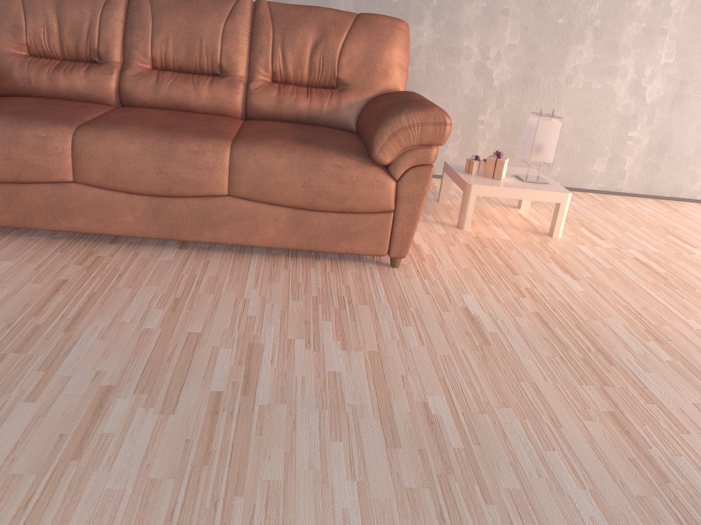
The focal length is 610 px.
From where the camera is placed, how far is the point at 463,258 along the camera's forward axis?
2.67 meters

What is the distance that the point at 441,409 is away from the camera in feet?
5.18

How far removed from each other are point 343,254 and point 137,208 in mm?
832

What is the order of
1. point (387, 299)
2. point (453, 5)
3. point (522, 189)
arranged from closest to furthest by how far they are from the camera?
point (387, 299) < point (522, 189) < point (453, 5)

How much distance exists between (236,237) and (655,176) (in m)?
3.23

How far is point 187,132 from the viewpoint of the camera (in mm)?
2281

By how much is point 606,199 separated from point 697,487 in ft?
9.86

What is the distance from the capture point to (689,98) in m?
4.05

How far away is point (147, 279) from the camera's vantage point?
6.91 ft

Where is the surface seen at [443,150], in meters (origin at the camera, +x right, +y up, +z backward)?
(0.62, 0.75, -4.06)

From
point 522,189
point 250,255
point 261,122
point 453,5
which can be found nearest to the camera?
point 250,255

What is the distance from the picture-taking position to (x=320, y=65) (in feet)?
9.22

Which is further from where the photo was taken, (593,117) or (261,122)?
(593,117)

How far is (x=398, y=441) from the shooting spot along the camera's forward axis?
143 cm

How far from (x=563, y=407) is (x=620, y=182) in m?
3.06

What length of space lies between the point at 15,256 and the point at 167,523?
1.43 m

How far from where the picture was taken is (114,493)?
3.89 feet

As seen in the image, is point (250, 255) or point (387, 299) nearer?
point (387, 299)

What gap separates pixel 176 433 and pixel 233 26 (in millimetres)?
2011

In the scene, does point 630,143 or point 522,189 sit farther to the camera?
point 630,143

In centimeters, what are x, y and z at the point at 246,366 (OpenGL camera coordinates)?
(-29, -28, -166)

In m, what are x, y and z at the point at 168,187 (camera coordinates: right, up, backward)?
(-0.67, 0.28, -2.24)

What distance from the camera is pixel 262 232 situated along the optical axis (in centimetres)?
235
